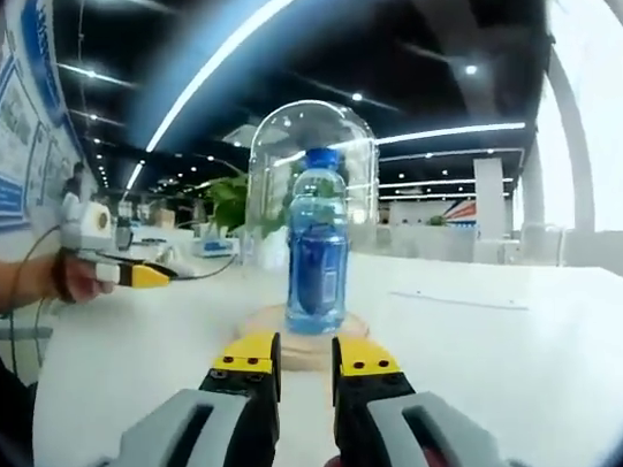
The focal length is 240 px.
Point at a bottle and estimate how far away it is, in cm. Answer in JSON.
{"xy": [317, 211], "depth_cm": 24.7}
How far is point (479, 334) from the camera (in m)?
0.235
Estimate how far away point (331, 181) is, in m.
0.255
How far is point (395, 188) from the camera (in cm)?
495.4
